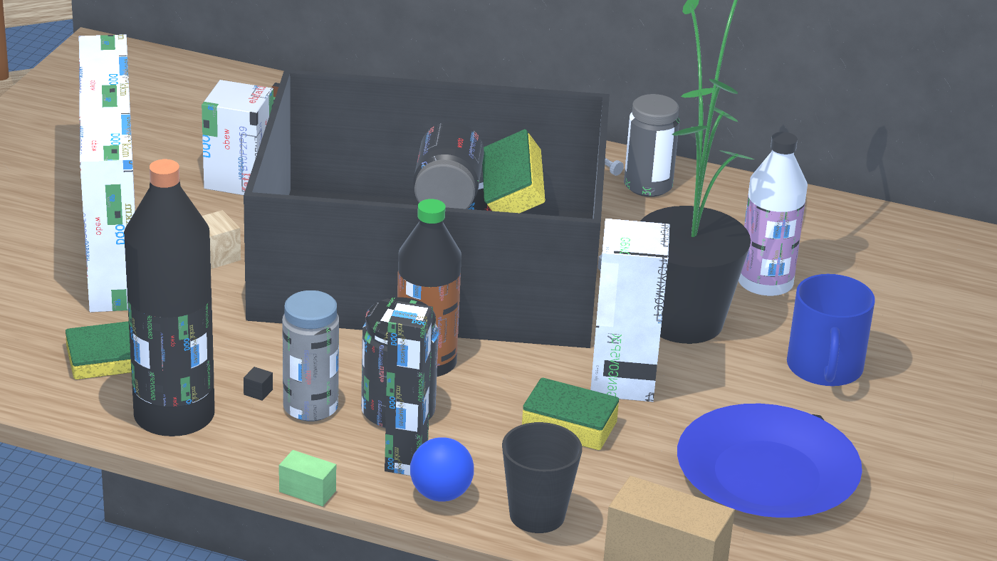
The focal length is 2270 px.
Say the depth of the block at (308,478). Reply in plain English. Estimated at 2.34 m.
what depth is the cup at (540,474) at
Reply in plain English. 2.28 m or so.
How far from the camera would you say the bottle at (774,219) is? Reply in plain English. About 2.67 m from the camera.
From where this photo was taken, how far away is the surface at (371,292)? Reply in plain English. Roughly 2.60 m from the viewpoint.
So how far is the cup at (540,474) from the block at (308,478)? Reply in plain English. Somewhere around 0.25 m.
